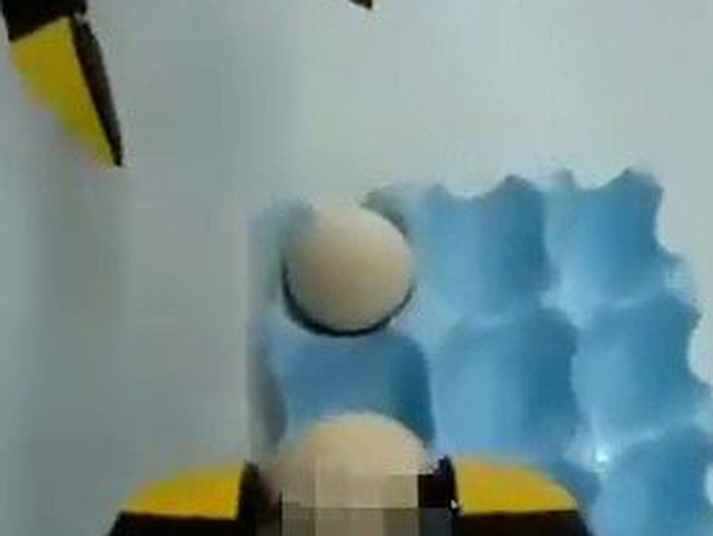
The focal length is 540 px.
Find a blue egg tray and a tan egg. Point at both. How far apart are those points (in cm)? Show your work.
Blue egg tray: pixel (537, 344), depth ≈ 16.0 cm
Tan egg: pixel (350, 268), depth ≈ 15.7 cm
Difference in the image plane ≈ 6.5 cm
Depth difference = 16.0 − 15.7 = 0.3 cm
Distance = √(difference in the image plane² + depth difference²) = √(6.5² + 0.3²) = 6.5 cm
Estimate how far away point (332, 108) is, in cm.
23.5
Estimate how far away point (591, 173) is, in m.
0.213
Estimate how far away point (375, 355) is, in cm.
16.4
